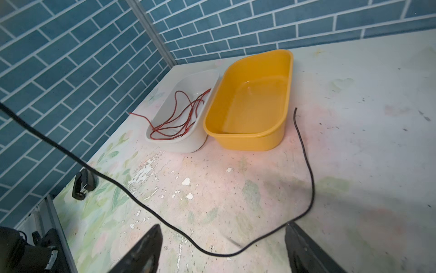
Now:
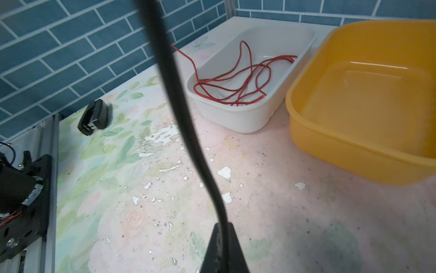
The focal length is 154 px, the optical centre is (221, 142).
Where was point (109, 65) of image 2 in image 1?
[83, 139]
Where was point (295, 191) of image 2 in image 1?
[226, 174]
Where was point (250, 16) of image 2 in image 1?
[186, 61]
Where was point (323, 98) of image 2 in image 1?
[236, 110]
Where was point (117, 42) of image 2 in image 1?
[86, 119]
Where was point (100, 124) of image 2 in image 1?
[90, 186]
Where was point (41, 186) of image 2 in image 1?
[56, 251]
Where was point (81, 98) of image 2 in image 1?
[66, 174]
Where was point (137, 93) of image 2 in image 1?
[114, 151]
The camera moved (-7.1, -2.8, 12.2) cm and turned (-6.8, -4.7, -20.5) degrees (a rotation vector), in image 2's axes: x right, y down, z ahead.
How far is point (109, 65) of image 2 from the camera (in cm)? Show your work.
In image 1: (83, 139)
Lens distortion: small, but non-square pixels can throw off triangulation
Estimated depth ≈ 50.7 cm
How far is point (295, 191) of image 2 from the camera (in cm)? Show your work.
In image 1: (226, 174)
Lens distortion: small
Corrected for the turn = (226, 174) rotated by (6.8, 4.7, 20.5) degrees = (230, 158)
Parallax in x = 230 - 295 = -65 px
Pixels from centre = 230 - 221 = 9 px
Depth = (focal length · move right - pixels from centre · move ahead) / parallax = (154 · (-7.1) - 9 · 12.2) / (-65) = (-1093.4 - 109.8) / (-65) = -1203.2 / (-65) = 18.5 cm
